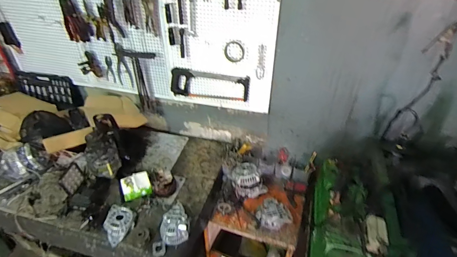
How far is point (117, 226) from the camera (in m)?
1.135
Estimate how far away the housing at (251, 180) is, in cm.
136.1
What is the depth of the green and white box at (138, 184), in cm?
128.8
